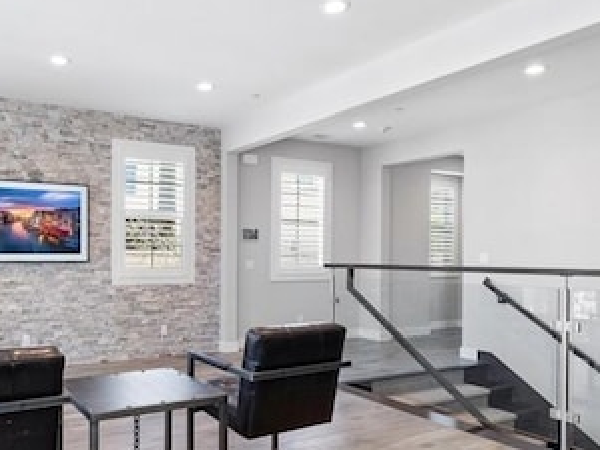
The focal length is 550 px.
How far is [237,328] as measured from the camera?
22.9 ft

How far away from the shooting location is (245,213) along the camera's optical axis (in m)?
7.08

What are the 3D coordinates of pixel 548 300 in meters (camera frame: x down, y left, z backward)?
(0.53, -1.66, -4.10)

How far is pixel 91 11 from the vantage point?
3463 millimetres

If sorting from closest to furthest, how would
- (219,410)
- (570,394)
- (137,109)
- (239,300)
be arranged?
(219,410)
(570,394)
(137,109)
(239,300)

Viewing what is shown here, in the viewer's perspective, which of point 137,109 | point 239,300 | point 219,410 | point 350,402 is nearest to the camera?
point 219,410

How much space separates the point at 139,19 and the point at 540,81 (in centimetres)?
370

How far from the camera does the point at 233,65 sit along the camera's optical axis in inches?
183

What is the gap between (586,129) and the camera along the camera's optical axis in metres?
5.92

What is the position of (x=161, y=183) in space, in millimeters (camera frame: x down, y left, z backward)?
(-489, 1692, -6407)

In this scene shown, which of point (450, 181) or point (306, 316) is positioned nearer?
point (306, 316)

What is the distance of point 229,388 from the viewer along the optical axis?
3116mm

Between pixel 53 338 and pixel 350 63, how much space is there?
13.5ft

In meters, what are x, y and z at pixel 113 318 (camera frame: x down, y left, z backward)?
(1.08, 2.17, -5.99)

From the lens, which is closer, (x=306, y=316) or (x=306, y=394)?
(x=306, y=394)

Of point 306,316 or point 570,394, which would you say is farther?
point 306,316

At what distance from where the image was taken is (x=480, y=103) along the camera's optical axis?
616 centimetres

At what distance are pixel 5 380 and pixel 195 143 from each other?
16.3 feet

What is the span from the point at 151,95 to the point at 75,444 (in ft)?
11.3

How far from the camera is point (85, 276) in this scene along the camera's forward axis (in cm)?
582

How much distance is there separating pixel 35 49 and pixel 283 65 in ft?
6.65

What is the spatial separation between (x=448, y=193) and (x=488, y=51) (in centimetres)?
530

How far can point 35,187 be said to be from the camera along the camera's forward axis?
547 centimetres
